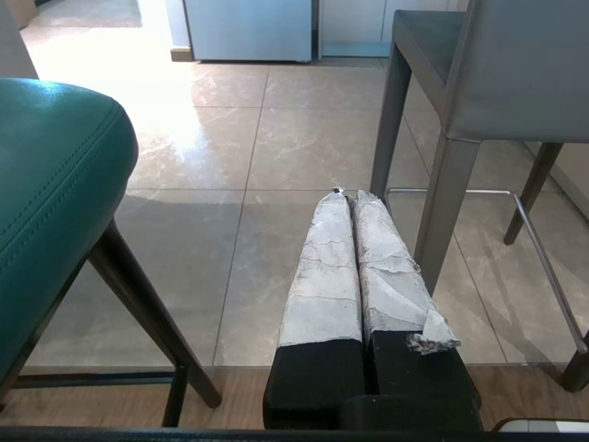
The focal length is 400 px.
**Question:** Of the spot at 10,420 and the spot at 271,143, which one is farther from the camera?
**Answer:** The spot at 271,143

**Question:** In this picture, how far from the camera is the spot at 245,248, in centimeters? No need to be exact.
**Answer:** 108 centimetres

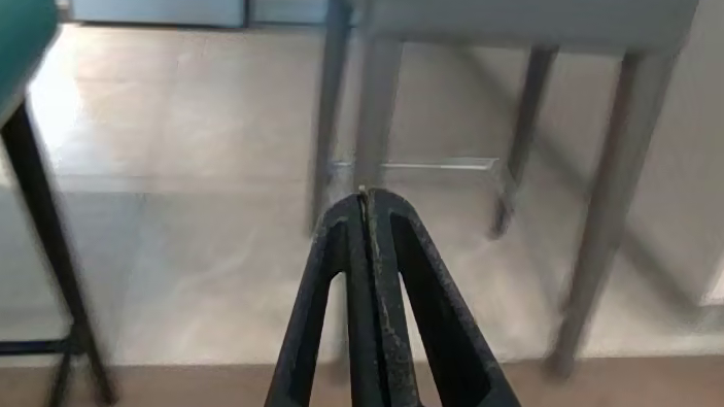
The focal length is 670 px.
**Question:** Of the spot at 369,98 and the spot at 113,212, which one is farther from the camera?
**Answer:** The spot at 113,212

**Question:** In this picture, how far from the camera is the spot at 151,55, in centimeters? No need to be exact.
**Answer:** 218 centimetres

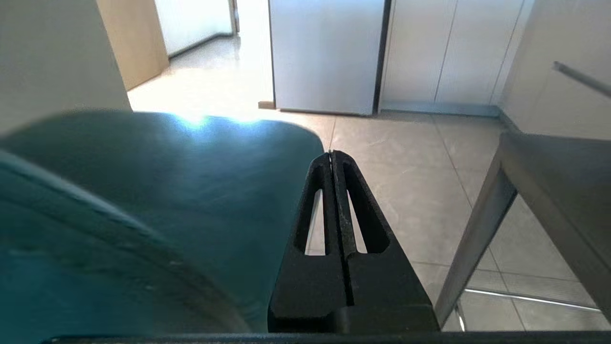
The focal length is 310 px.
**Question:** Of the spot at 383,72 and the spot at 470,318, which one is farther from the camera?
**Answer:** The spot at 383,72

**Question:** In this picture, how far from the camera is the spot at 419,170, in centimeters? No need to be exact.
**Answer:** 143 centimetres

